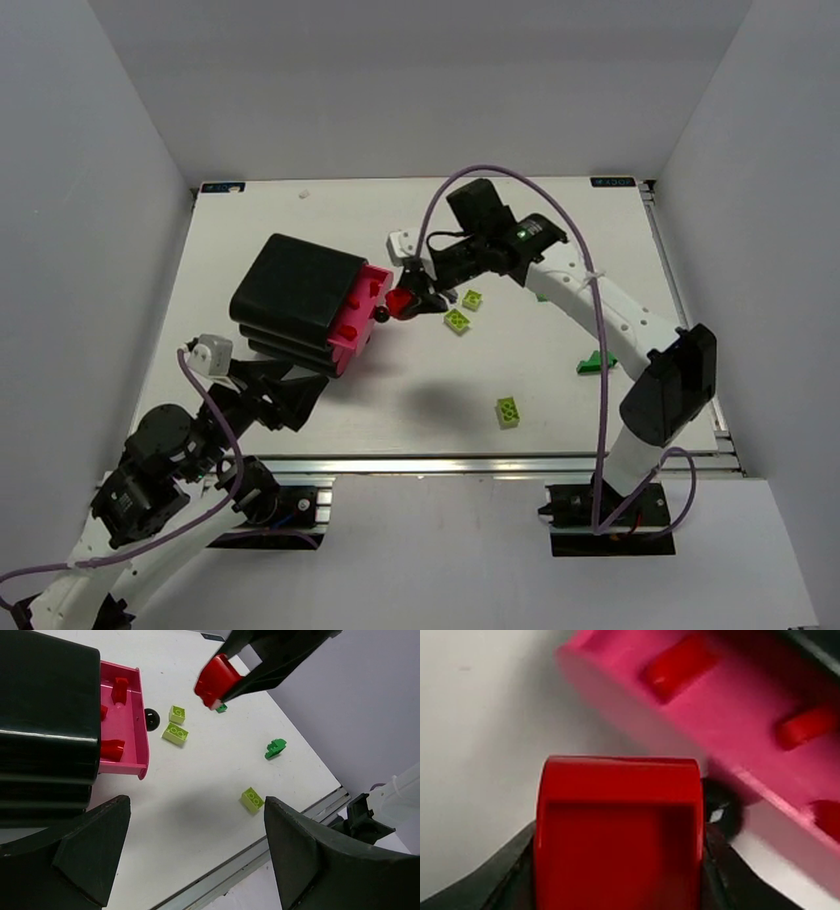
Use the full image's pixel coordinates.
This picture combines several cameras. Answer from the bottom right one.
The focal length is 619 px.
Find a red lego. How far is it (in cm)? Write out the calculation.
Pixel: (618, 882)
Opposite edges: (533, 866), (702, 866)
Size in the image = 702 − 533 = 169 px
True size ≈ 3.3 cm
Depth = focal length × true size / size in the image = 619 × 3.3 / 169 = 12.1 cm
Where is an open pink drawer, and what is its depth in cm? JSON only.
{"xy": [618, 697], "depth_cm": 24.7}
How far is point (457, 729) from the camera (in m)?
0.389
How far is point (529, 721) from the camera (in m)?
0.398
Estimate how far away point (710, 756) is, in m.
0.235
